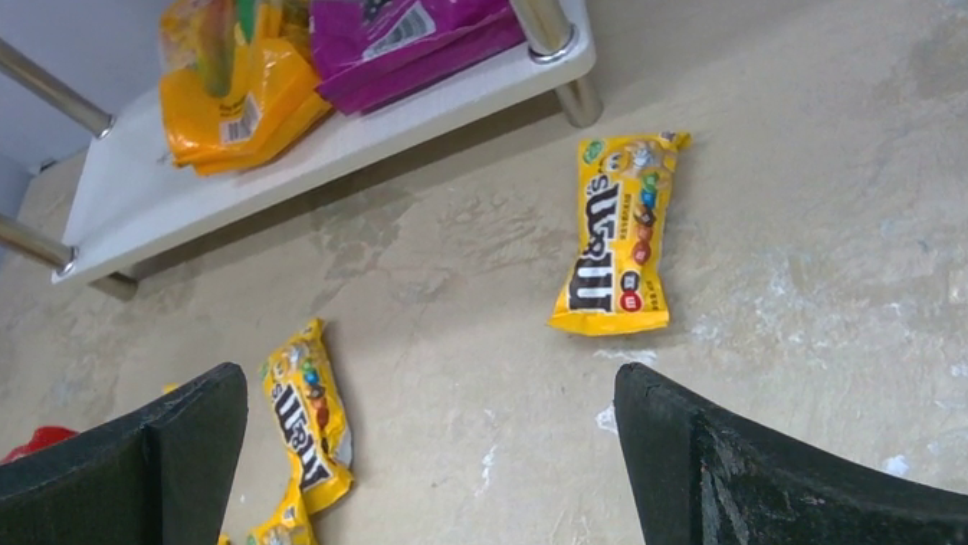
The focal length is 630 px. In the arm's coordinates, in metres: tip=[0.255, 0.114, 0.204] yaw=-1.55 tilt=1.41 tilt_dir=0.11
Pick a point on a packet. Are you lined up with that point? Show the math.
Packet: pixel (610, 301)
Going straight down, the gripper lands at: (637, 509)
Offset right in the image ≈ 0.005 m (measured parallel to the ground, though from here the point appears left of the landing spot)
Offset up in the image ≈ 0.105 m
Image right, in the arm's axes = (cos(yaw), sin(yaw)) = (cos(-1.55), sin(-1.55)) = (0.021, -1.000)
Image up, in the arm's axes = (-sin(yaw), cos(yaw)) = (1.000, 0.021)
Move = offset right · image right + offset up · image up = 0.005 · (0.021, -1.000) + 0.105 · (1.000, 0.021) = (0.105, -0.003) m
New position = tip + move = (0.255, 0.114) + (0.105, -0.003) = (0.360, 0.111) m
Length of the move = √(0.105² + (-0.003)²) = 0.105 m
Lined up (within 0.02 m)? 0.105 ≥ 0.02, so no
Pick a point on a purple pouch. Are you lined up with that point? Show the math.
Purple pouch: pixel (410, 13)
Going straight down, the gripper lands at: (637, 509)
Offset right in the image ≈ -0.062 m
Offset up in the image ≈ 0.268 m
Image right, in the arm's axes = (cos(yaw), sin(yaw)) = (cos(-1.55), sin(-1.55)) = (0.021, -1.000)
Image up, in the arm's axes = (-sin(yaw), cos(yaw)) = (1.000, 0.021)
Move = offset right · image right + offset up · image up = -0.062 · (0.021, -1.000) + 0.268 · (1.000, 0.021) = (0.267, 0.068) m
New position = tip + move = (0.255, 0.114) + (0.267, 0.068) = (0.522, 0.182) m
Length of the move = √(0.267² + 0.068²) = 0.276 m
Lined up (within 0.02 m)? 0.276 ≥ 0.02, so no
